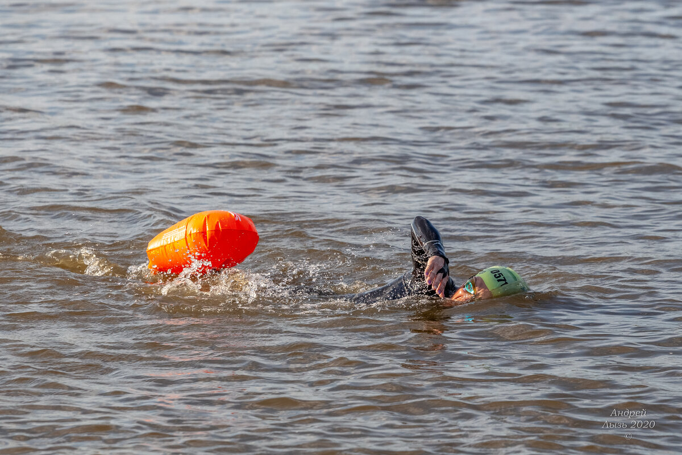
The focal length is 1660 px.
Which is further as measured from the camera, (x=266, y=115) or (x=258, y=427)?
(x=266, y=115)

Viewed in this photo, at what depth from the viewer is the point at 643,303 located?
15070mm

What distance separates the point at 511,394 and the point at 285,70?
923 inches

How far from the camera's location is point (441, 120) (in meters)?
28.4

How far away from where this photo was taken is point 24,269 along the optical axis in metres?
16.4

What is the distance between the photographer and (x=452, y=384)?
1166cm

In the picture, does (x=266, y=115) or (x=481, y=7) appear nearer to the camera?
(x=266, y=115)

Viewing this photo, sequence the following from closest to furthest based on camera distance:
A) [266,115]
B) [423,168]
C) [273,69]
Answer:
[423,168] → [266,115] → [273,69]

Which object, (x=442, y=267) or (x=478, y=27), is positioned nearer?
(x=442, y=267)

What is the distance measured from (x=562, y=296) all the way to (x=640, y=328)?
1.71 meters

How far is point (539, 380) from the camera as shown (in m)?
11.8

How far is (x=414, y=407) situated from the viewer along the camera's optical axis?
1103 cm

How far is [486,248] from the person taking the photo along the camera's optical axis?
1831cm

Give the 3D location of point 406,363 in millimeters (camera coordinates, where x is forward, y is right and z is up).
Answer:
(12422, 491, -1015)

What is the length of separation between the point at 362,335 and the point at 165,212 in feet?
22.1

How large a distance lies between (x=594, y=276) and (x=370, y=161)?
8040 mm

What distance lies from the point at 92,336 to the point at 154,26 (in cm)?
3058

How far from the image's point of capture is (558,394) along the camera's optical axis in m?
11.3

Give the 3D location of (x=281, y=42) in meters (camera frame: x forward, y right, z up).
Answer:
(39.31, -1.42, 4.38)

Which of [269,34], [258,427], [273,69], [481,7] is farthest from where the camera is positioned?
[481,7]

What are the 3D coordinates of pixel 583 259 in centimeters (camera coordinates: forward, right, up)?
(1748, 255, -33)

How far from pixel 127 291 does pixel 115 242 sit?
2857 millimetres

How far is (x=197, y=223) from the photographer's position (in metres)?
14.9
